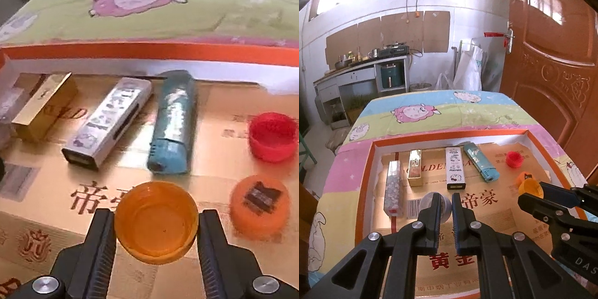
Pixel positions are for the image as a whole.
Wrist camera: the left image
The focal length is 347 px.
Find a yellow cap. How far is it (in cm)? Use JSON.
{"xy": [157, 223], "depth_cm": 12.2}
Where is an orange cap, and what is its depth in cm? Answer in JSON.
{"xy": [259, 201], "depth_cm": 15.7}
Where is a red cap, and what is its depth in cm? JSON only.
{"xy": [273, 136], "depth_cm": 19.4}
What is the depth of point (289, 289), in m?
0.075
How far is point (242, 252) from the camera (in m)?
0.096
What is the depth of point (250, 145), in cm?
19.0
